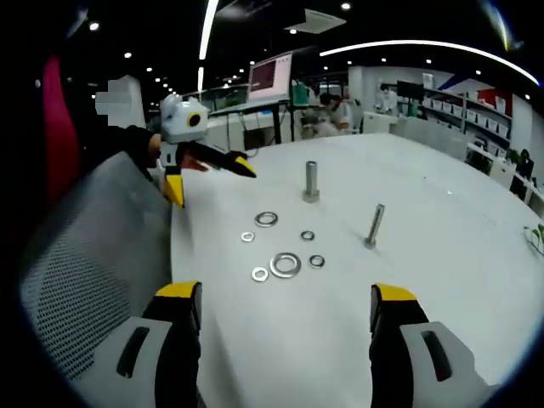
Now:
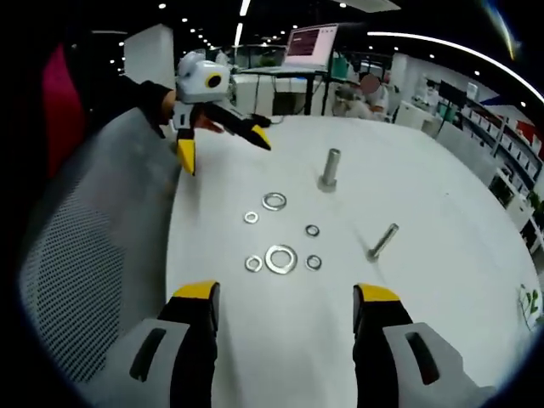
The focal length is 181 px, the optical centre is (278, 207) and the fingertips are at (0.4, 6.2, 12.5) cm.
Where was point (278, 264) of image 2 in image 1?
[283, 270]
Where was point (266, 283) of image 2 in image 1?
[275, 289]
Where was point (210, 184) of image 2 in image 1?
[202, 220]
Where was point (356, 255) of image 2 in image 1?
[354, 246]
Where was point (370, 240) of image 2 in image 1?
[362, 230]
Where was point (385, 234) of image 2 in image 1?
[374, 217]
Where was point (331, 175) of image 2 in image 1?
[312, 186]
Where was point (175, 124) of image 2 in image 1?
[162, 162]
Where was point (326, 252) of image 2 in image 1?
[326, 250]
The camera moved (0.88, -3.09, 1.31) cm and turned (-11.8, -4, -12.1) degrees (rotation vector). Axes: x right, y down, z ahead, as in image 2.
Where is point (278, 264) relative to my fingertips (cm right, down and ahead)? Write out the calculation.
Match in image 1: (283, 270)
Lens distortion: small
Without the rotation = (283, 270) rotated by (11.8, 4, 12.1) degrees = (286, 232)
Parallax in y = 232 − 264 = -32 px
Pixels from centre = 232 − 207 = 25 px
Depth = (focal length × move down − pixels from centre × move ahead) / parallax = (181 × (-3.09) − 25 × 1.31) / (-32) = (-559.29 − 32.75) / (-32) = -592.04 / (-32) = 18.5 cm
Right of the camera ≈ -0.1 cm
Down from the camera ≈ 6.1 cm
From the fingertips = (right, down, depth) − fingertips = (-0.1, 6.1, 18.5) − (0.4, 6.2, 12.5) = (-0.5, -0.1, 6.0) cm
Is that point where the fingertips would close? no
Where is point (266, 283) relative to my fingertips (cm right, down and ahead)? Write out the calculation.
Match in image 1: (275, 289)
Lens distortion: small
Without the rotation = (275, 289) rotated by (11.8, 4, 12.1) degrees = (275, 247)
Parallax in y = 247 − 283 = -36 px
Pixels from centre = 247 − 207 = 40 px
Depth = (focal length × move down − pixels from centre × move ahead) / parallax = (181 × (-3.09) − 40 × 1.31) / (-36) = (-559.29 − 52.4) / (-36) = -611.69 / (-36) = 17.0 cm
Right of the camera ≈ -1.2 cm
Down from the camera ≈ 7.7 cm
From the fingertips = (right, down, depth) − fingertips = (-1.2, 7.7, 17.0) − (0.4, 6.2, 12.5) = (-1.6, 1.5, 4.5) cm
Is that point where the fingertips would close? no
